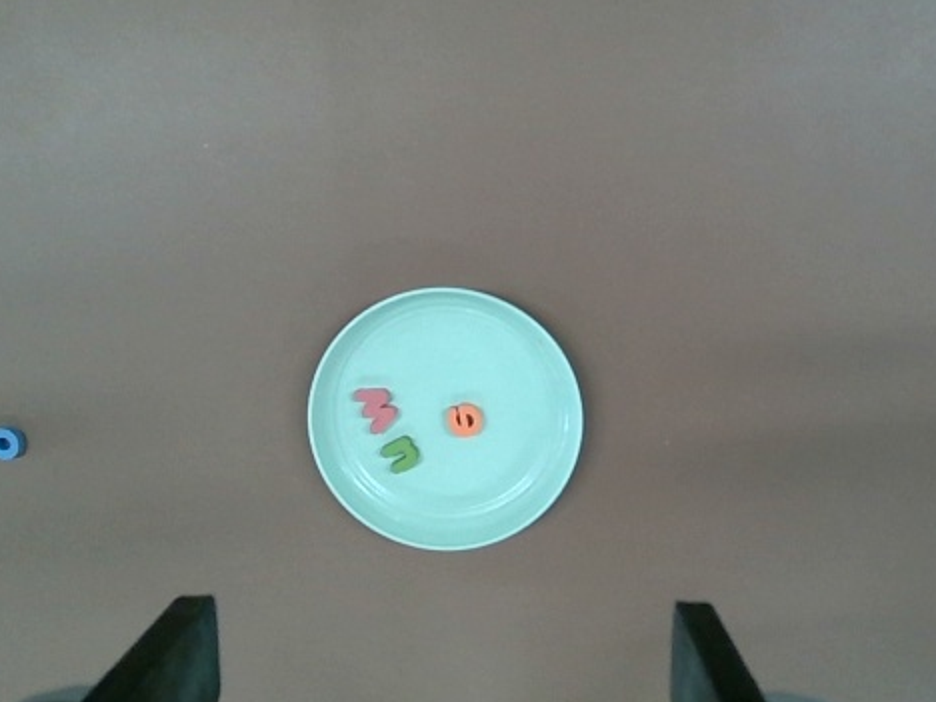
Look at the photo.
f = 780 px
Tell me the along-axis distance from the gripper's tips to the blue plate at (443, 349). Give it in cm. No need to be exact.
Something like 40 cm.
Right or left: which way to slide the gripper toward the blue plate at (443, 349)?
Looks like left.
